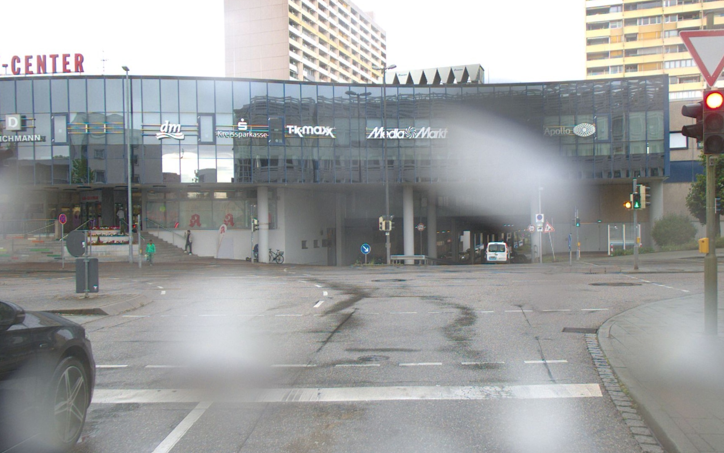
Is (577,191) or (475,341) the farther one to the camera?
(577,191)

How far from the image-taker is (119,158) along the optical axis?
45.7 m

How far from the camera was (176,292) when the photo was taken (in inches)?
709

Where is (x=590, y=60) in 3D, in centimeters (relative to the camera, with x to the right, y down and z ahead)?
(322, -223, 939)

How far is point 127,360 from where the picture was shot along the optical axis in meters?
7.55

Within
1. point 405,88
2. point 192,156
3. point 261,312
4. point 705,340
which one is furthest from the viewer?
point 405,88

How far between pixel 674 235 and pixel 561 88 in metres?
12.9

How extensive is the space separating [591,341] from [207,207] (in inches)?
1793

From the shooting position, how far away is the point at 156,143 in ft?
150

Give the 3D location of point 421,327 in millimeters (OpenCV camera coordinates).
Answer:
(899, 1456, 10203)

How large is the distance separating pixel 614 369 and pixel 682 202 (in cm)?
5276

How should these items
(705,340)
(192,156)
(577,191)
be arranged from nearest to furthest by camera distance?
1. (705,340)
2. (192,156)
3. (577,191)

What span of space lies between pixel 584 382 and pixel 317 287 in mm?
13702

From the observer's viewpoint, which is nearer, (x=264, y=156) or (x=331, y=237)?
(x=264, y=156)

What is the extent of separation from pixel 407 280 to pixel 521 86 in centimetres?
3236

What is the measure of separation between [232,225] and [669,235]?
3226cm

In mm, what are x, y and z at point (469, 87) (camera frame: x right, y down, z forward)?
(8005, -9852, 49913)

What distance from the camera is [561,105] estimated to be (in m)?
49.6

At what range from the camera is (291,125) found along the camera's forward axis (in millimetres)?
47592

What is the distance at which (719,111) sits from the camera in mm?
53026

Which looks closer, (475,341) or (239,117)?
(475,341)

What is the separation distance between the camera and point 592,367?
22.6ft

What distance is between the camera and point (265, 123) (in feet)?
165
